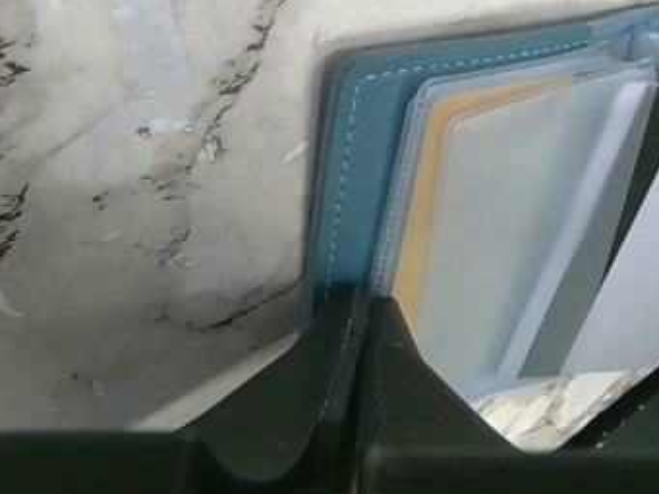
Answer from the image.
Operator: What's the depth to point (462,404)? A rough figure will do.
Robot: 0.09 meters
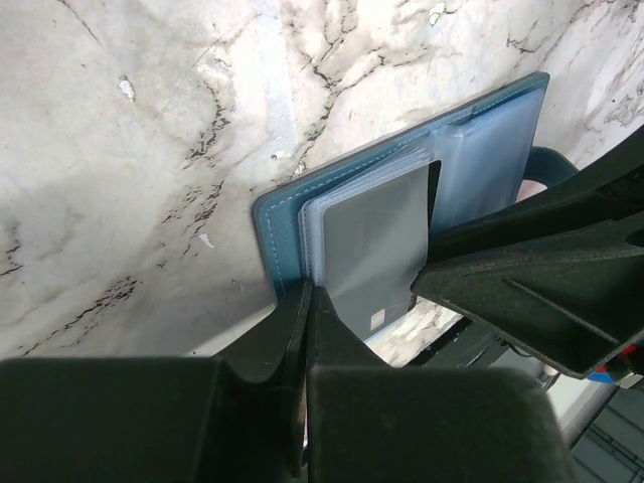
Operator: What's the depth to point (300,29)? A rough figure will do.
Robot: 0.10 meters
